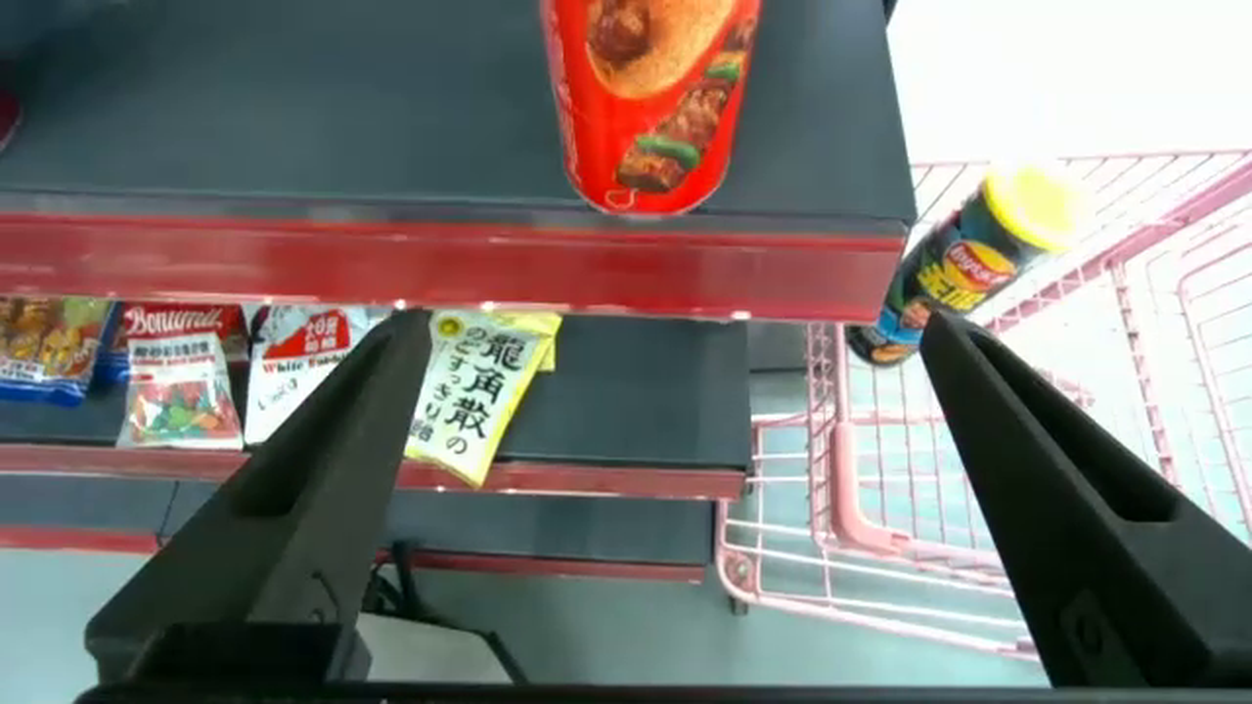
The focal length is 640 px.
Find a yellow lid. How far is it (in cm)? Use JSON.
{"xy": [1037, 204], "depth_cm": 38.9}
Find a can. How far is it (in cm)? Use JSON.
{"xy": [650, 57], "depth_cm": 17.6}
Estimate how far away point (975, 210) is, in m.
0.408
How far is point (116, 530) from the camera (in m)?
1.026
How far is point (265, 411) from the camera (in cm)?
64.7
